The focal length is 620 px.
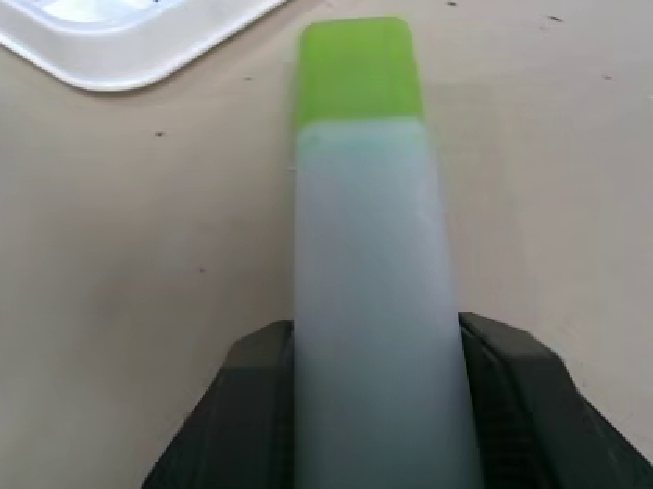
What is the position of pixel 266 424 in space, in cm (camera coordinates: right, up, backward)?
(-0.6, -1.9, -6.4)

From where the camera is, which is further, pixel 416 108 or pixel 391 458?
pixel 416 108

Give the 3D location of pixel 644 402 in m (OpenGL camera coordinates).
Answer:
(0.052, -0.026, -0.099)

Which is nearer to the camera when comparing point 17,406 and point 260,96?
point 17,406

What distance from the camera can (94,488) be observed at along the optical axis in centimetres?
9.3

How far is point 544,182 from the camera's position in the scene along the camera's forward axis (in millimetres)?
131

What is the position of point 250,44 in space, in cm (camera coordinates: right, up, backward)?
(-2.1, 5.6, -17.6)

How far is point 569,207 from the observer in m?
0.12

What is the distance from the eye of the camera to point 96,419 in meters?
0.10

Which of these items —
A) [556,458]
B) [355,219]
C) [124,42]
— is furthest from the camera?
[124,42]

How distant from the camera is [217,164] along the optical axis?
0.470 ft

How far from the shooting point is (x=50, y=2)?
0.622 ft

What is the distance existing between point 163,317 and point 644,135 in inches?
4.38

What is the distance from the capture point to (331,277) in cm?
9.3

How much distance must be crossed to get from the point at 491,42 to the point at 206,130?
7.9cm

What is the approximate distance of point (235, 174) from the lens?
0.14 m

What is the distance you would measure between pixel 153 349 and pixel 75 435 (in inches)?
0.77

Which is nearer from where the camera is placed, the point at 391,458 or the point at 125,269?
the point at 391,458

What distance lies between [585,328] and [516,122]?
56 mm

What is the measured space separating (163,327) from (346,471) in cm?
5.3

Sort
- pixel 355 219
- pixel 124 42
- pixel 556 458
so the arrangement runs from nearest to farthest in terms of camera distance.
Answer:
pixel 556 458 < pixel 355 219 < pixel 124 42

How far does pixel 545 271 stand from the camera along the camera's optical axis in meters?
0.12
